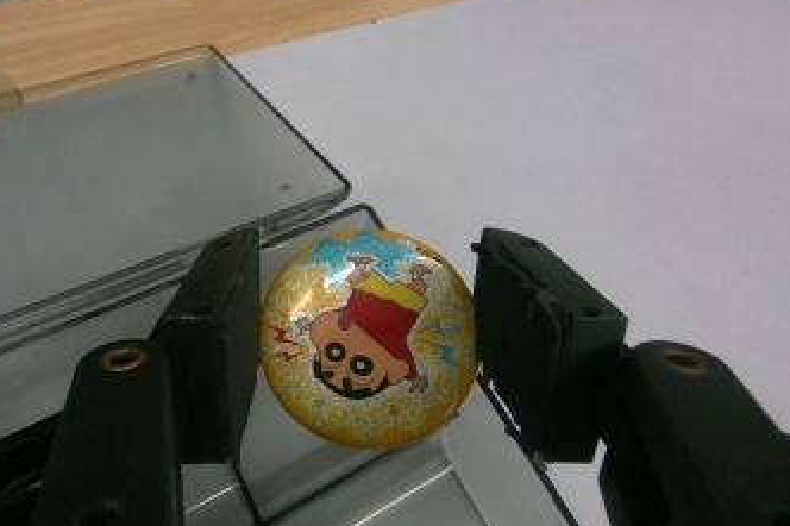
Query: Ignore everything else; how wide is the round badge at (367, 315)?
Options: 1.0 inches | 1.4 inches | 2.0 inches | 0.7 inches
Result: 1.4 inches
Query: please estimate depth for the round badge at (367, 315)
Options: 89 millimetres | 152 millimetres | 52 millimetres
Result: 89 millimetres
